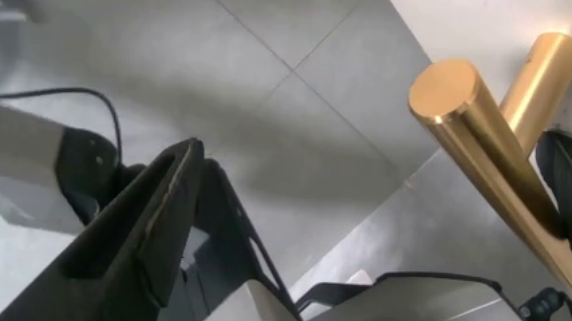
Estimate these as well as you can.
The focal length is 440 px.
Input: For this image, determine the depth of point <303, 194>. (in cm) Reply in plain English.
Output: Approximately 79.4 centimeters.
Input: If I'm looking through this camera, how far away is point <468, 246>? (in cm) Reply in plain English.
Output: 78.1 centimeters, roughly.
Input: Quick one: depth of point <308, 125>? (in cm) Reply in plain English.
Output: Maybe 68.9 centimeters.
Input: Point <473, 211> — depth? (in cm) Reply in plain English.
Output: That's 80.1 centimeters.
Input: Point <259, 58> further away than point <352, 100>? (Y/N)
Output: N
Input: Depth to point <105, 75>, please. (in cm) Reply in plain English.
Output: Close to 56.4 centimeters.
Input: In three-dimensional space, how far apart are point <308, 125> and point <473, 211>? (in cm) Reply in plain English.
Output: They're about 37.0 centimeters apart.
